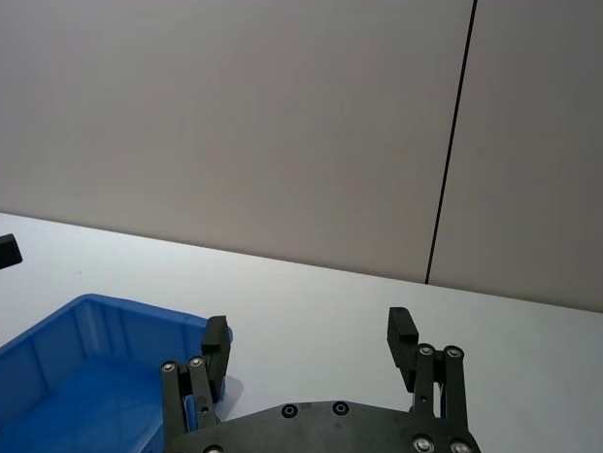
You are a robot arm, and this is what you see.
Q: Give me the depth of the point at (92, 424).
A: In this image, the depth of the point at (92, 424) is roughly 0.335 meters.
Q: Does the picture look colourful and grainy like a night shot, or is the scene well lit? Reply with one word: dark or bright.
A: Bright
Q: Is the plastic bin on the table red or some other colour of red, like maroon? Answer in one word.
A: Blue
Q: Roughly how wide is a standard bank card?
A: A standard bank card is about 8.6 centimetres wide.
Q: Find the depth of the point at (386, 192).
A: The camera sees the point at (386, 192) at a depth of 0.545 meters.
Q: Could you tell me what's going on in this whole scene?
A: A dark two-fingered gripper is held open over a white surface, with nothing between its fingers. An open plastic container sits at the lower left, and a small black object pokes in at the left edge. Behind the surface is a plain, pale wall or panel with a thin dark line running down it.
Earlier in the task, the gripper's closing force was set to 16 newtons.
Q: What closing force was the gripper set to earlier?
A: It was set to 16 newtons.
Q: Find the distance between the box at (86, 306) and the camera.
A: In this image, the depth of the box at (86, 306) is roughly 0.394 meters.
Q: How long would a straight line from the point at (185, 139) to the box at (86, 306) be?
A: The estimated distance from the box at (86, 306) to the point at (185, 139) is 0.309 meters.
